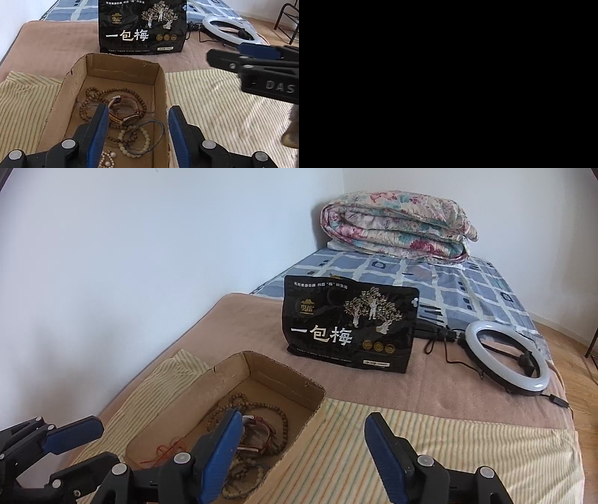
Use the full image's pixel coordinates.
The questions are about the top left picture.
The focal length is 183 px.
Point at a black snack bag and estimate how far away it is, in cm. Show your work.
Position in the image: (142, 26)
Opposite edges: (98, 25), (187, 25)
Size in pixels = 187 − 98 = 89 px
Real size ≈ 23.7 cm
Distance = focal length × real size / size in pixels = 183 × 23.7 / 89 = 48.7 cm
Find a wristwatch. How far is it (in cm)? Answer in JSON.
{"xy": [126, 110], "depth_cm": 33.8}
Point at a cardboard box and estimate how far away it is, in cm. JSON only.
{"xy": [65, 96], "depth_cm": 30.2}
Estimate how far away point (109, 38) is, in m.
0.456
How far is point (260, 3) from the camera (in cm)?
172.1
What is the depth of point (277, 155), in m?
0.262
